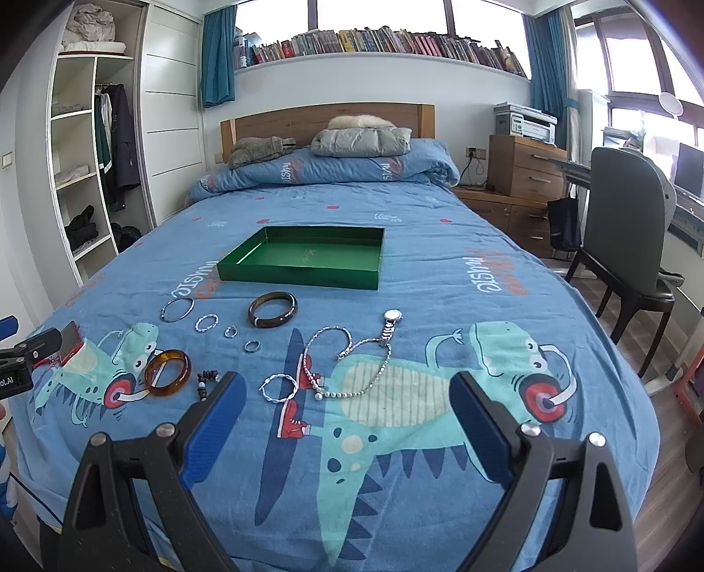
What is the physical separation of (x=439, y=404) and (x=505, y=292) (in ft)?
0.874

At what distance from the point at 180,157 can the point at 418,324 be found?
2017 mm

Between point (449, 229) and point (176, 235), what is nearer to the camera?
point (449, 229)

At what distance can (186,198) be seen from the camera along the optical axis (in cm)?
142.6

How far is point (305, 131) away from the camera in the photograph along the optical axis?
5.378 ft

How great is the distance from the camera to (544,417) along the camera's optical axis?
21.0 centimetres

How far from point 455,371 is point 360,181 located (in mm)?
1287

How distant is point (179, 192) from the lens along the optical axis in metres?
1.552

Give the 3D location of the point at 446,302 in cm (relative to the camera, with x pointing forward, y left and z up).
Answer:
(39.9, -15.1, -0.9)

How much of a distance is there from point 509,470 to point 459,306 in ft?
1.164

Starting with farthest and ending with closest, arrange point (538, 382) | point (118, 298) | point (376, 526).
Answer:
point (118, 298) > point (538, 382) > point (376, 526)

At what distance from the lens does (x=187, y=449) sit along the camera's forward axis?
5.9 cm

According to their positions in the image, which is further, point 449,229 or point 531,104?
point 531,104

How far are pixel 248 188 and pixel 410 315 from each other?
1.419 m

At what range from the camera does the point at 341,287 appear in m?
0.445

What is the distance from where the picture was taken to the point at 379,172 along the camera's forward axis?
1335 mm

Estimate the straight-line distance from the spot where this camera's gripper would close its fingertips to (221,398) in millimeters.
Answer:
64

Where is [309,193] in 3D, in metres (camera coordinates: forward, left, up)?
(1.154, 0.178, 0.466)

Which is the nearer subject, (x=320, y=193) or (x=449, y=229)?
(x=449, y=229)

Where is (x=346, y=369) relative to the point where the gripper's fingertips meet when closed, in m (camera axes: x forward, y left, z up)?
(0.172, 0.003, -0.047)

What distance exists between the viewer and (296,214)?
0.842 metres

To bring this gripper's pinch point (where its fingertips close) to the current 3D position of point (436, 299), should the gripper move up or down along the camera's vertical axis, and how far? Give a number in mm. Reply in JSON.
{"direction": "up", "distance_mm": 31}

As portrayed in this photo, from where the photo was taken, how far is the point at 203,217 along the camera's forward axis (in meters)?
0.956

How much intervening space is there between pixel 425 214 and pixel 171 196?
1647 millimetres

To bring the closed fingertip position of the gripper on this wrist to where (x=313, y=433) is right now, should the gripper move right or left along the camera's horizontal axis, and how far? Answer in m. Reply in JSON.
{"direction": "left", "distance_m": 0.035}

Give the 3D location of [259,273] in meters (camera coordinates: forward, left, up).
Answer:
(0.458, 0.157, 0.040)

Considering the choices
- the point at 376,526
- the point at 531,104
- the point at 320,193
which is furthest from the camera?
the point at 531,104
